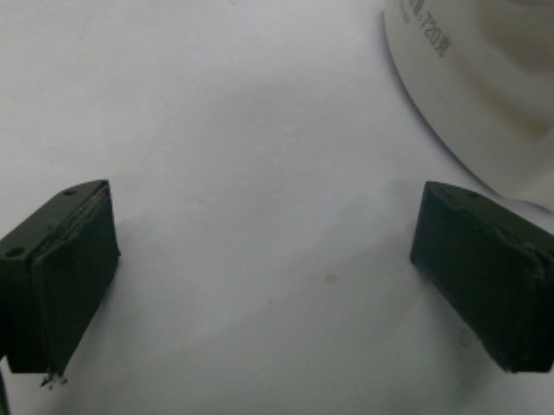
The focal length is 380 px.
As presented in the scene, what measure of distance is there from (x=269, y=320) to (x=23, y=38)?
13.4 centimetres

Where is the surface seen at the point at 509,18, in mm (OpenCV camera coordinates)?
(56, -46, 95)

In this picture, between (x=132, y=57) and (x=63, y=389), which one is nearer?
(x=63, y=389)

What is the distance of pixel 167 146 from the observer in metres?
0.115

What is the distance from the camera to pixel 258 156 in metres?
0.117

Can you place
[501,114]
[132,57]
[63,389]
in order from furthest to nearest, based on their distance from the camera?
[132,57]
[501,114]
[63,389]

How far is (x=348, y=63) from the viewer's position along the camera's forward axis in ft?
0.450

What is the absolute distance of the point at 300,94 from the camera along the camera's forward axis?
0.129 meters

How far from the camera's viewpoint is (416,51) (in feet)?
0.421

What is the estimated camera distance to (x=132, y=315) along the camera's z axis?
3.67 inches

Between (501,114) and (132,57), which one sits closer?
(501,114)

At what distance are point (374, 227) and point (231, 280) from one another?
4.4cm

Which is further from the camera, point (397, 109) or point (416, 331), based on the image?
point (397, 109)

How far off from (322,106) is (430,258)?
6.4cm

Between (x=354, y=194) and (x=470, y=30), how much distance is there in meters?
0.054

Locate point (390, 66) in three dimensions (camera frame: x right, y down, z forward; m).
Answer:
(0.040, -0.051, 0.138)

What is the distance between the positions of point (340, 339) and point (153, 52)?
0.373ft

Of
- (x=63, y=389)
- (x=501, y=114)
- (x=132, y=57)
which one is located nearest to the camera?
(x=63, y=389)

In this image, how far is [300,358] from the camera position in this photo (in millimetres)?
94

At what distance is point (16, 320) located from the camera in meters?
0.059

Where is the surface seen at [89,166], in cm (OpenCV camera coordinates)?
(-5.8, -1.3, 11.0)

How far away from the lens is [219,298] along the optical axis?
98 millimetres

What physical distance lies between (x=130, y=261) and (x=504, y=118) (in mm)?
109
